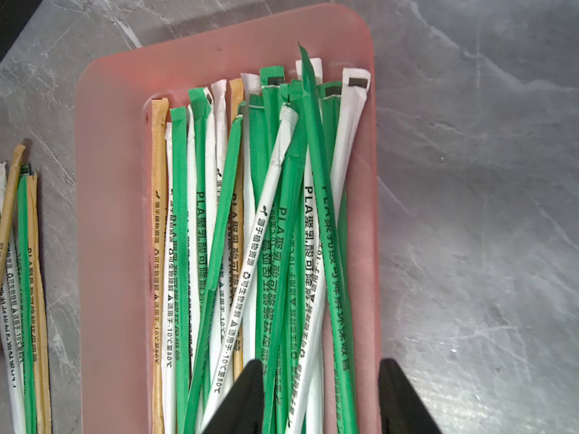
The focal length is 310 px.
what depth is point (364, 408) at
7.0 inches

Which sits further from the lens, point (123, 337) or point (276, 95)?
Point (123, 337)

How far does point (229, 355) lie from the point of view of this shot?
7.7 inches

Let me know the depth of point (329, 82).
6.8 inches

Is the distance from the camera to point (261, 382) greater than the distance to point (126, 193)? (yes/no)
No

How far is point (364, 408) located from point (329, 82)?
6.8 inches

